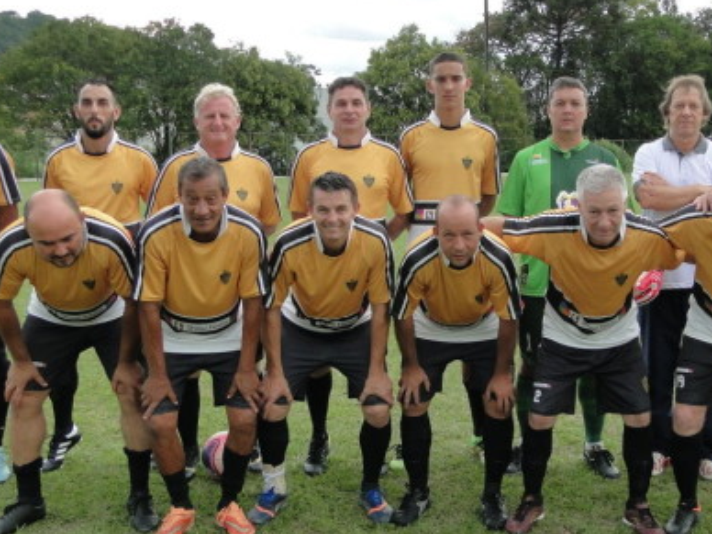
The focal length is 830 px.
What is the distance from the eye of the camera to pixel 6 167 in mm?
4946

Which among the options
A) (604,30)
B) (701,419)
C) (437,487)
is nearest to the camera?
(701,419)

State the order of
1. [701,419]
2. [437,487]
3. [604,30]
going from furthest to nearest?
[604,30], [437,487], [701,419]

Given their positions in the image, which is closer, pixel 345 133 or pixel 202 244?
pixel 202 244

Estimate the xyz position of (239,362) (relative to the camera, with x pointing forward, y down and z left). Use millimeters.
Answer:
(4010, 453, 547)

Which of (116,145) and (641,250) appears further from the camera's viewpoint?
(116,145)

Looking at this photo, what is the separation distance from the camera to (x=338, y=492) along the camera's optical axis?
4.41m

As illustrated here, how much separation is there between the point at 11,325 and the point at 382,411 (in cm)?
177

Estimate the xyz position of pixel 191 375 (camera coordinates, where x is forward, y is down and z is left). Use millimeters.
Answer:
(4192, 535, 802)

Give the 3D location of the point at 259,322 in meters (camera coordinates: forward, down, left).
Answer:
(3.99, 0.26, 0.45)

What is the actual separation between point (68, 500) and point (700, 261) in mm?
3367

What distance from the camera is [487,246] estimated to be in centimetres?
390

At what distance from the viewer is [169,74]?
51.0 meters

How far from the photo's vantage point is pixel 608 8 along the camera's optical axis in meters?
52.1

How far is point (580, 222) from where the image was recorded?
3.80 metres

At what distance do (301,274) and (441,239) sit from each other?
73 cm

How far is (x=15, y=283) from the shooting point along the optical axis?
3.98 meters

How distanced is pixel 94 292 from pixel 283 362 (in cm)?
95

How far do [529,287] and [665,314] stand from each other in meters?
0.74

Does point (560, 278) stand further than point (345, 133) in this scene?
No

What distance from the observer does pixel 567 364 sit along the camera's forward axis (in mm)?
3889

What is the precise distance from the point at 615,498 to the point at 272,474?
1773 millimetres

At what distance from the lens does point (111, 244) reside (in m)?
3.92
